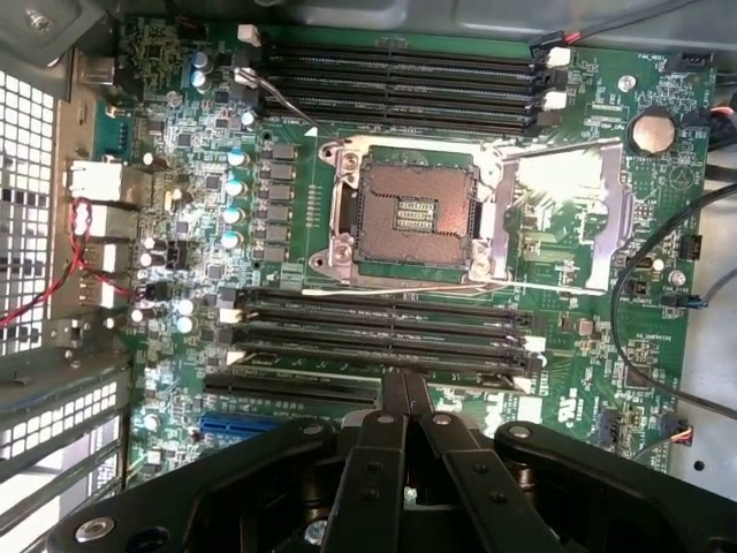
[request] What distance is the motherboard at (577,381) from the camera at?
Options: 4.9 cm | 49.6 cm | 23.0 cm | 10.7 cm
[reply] 23.0 cm
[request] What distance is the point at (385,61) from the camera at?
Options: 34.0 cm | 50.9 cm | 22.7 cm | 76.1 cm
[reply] 22.7 cm
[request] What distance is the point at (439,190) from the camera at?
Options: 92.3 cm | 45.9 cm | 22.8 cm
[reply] 22.8 cm
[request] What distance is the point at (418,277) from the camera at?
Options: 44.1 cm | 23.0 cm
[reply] 23.0 cm
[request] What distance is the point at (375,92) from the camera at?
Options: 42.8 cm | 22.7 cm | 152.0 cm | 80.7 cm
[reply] 22.7 cm
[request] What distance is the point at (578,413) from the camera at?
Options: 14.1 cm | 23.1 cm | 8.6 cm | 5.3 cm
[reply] 23.1 cm
